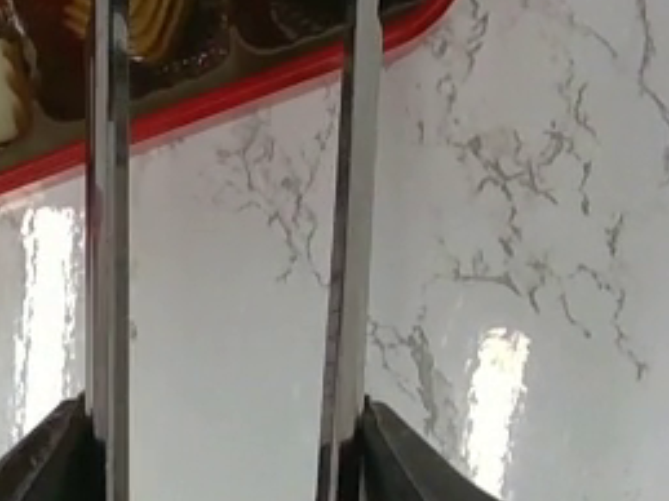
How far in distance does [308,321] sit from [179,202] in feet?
0.145

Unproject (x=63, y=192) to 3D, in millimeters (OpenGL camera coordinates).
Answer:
(-69, 15, -253)

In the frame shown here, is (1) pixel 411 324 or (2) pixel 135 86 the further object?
(1) pixel 411 324

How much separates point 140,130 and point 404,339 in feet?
0.311

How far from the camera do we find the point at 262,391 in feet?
0.848

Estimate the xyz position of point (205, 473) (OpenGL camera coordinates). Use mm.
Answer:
(-34, -59, -262)

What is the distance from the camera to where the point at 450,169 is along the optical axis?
0.250m

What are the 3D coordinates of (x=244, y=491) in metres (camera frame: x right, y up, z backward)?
(-0.024, -0.063, -0.262)

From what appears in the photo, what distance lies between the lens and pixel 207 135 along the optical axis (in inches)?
9.88

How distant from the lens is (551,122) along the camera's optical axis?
0.248m

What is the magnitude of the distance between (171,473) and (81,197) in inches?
2.99

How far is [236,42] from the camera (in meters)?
0.197

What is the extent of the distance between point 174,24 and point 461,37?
7.0cm

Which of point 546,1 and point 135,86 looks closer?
point 135,86

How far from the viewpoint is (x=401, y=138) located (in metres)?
0.250

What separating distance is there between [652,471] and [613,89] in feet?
0.310

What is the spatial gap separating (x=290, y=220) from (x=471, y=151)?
47mm

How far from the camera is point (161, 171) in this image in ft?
0.828

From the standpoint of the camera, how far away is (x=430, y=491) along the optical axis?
10.7 cm

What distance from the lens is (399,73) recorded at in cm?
24.8
